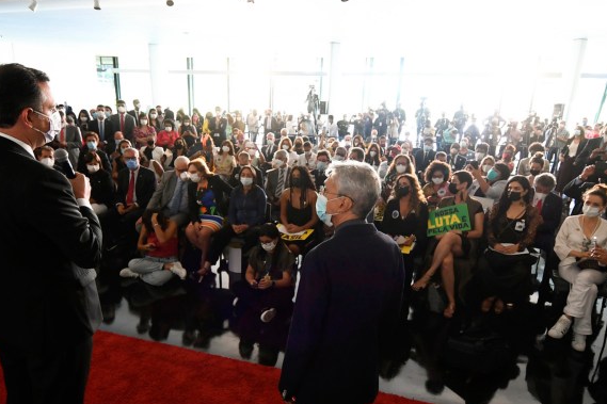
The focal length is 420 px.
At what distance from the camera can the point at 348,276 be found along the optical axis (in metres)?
1.56

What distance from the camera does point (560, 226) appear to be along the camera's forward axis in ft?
14.2

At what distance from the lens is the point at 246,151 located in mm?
6572

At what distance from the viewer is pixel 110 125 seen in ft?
36.9

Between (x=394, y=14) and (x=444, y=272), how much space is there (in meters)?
6.45

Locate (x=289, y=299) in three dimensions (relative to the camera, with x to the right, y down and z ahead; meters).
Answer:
(-0.15, 1.05, 4.40)

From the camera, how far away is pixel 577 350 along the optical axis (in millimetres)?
3581

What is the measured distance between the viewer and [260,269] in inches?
179

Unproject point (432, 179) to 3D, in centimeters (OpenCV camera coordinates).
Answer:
(141, -22, 468)

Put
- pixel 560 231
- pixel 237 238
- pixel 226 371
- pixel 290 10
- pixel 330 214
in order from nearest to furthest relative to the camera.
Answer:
pixel 330 214, pixel 226 371, pixel 560 231, pixel 237 238, pixel 290 10

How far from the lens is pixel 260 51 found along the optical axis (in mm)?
17529

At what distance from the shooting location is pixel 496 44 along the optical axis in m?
13.3

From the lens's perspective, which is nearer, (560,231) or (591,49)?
(560,231)

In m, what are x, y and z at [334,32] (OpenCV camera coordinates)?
(0.82, -4.54, 11.91)

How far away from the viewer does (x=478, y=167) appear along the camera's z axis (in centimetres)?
641

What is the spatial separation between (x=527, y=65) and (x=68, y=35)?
1528cm

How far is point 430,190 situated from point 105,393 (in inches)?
145

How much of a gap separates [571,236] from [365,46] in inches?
477

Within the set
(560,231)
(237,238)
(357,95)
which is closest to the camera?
(560,231)

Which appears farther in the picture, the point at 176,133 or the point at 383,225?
the point at 176,133

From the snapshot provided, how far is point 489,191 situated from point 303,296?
4.51 meters

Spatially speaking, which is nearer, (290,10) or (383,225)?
(383,225)

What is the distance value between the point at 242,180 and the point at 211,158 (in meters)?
3.91
